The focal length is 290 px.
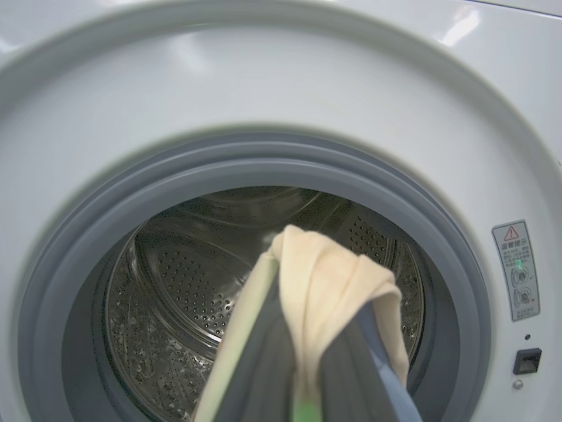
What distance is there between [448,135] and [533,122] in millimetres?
49

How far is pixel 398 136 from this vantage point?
6.44 inches

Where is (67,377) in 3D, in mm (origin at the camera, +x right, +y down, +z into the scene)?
(-141, 109, 202)

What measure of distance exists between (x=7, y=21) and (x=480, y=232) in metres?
0.291

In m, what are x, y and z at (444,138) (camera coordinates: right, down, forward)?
(0.099, -0.044, 0.165)

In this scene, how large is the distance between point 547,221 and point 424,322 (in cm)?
12.6

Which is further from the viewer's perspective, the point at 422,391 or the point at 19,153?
the point at 422,391

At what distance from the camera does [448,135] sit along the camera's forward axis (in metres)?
0.164

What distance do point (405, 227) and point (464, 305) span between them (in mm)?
77

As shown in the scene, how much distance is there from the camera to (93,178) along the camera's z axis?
0.168 meters

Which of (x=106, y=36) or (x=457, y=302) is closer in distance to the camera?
(x=106, y=36)

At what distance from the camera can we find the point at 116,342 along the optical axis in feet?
0.960

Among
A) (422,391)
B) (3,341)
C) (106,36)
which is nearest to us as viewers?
(106,36)

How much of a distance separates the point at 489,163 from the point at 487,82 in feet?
0.166

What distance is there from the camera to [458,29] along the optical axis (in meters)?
0.139

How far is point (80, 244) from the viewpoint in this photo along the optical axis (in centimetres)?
17.5

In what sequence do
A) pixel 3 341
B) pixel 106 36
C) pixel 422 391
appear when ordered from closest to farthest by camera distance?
pixel 106 36 → pixel 3 341 → pixel 422 391

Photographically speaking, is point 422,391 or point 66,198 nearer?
point 66,198

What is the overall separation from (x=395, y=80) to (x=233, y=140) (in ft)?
0.315

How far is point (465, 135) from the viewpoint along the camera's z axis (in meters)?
0.163

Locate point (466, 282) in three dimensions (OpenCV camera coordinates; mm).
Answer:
(128, 50, 188)

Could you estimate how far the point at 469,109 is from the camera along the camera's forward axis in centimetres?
15.7

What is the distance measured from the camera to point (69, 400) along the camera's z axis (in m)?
0.204
